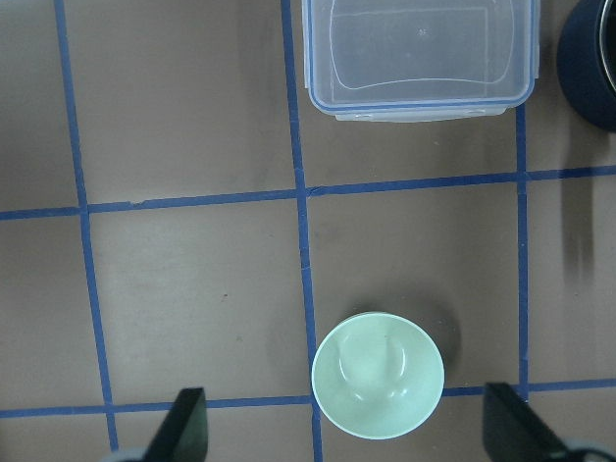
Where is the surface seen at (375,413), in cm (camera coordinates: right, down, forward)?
(7.2, 19.7, 49.0)

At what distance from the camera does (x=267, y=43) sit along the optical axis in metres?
0.481

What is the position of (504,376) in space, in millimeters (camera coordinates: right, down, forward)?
(222, 164, 513)

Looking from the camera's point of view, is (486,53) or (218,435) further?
(218,435)

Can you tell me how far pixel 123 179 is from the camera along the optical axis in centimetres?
50.4

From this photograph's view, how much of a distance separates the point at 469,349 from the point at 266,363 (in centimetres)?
23.0

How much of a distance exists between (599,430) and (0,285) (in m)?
0.707

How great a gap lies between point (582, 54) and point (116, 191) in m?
0.489

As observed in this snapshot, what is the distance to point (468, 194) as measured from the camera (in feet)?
1.611

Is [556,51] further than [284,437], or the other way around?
[284,437]

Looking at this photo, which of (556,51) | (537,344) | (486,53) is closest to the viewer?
(486,53)

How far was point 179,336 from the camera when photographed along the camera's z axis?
522 mm

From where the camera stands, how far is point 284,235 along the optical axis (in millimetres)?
505

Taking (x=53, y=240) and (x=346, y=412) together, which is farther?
(x=53, y=240)

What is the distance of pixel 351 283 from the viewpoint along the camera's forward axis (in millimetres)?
508

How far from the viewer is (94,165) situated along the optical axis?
1.653 ft

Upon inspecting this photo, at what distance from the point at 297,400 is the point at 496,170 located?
34.0 centimetres

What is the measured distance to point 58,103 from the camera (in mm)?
498

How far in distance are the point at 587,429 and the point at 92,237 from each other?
1.973ft

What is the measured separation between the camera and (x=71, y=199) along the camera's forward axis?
509mm

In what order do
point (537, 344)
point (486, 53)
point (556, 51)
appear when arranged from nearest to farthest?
1. point (486, 53)
2. point (556, 51)
3. point (537, 344)

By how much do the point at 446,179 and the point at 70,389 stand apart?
495 mm

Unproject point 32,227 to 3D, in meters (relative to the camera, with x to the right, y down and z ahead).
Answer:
(-0.312, -0.004, 0.514)
